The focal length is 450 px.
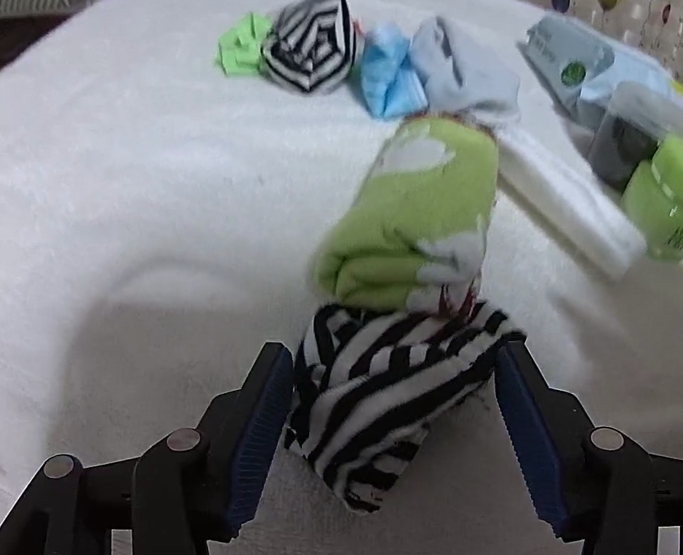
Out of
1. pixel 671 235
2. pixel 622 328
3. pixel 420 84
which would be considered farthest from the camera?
pixel 420 84

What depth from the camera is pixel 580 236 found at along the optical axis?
0.615 ft

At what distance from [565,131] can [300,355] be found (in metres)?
0.27

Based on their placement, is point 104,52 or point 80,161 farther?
point 104,52

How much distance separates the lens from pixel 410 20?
37.8 cm

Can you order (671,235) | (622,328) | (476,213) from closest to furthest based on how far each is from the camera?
1. (476,213)
2. (622,328)
3. (671,235)

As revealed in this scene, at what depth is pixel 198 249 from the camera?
170mm

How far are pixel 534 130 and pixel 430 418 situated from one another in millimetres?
241

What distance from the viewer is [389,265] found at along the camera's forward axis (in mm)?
135

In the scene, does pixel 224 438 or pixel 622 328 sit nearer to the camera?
pixel 224 438

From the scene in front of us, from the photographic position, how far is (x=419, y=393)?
0.354 ft

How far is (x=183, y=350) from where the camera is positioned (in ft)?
0.47

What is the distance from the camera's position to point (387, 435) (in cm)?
10.6

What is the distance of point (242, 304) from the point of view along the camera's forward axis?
0.518ft

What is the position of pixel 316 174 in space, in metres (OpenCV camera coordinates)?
(-0.012, -0.049, 0.209)

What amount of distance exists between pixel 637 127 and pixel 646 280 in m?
0.10

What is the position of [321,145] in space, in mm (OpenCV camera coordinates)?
(-11, -67, 223)

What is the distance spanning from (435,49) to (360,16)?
17.4cm

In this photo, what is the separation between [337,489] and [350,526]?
1.7 centimetres

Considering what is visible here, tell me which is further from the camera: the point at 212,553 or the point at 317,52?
the point at 317,52

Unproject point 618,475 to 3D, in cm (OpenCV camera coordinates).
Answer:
(4.6, 3.6, 6.1)

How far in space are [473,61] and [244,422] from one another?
0.748 feet

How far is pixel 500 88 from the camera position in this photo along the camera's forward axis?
0.745ft
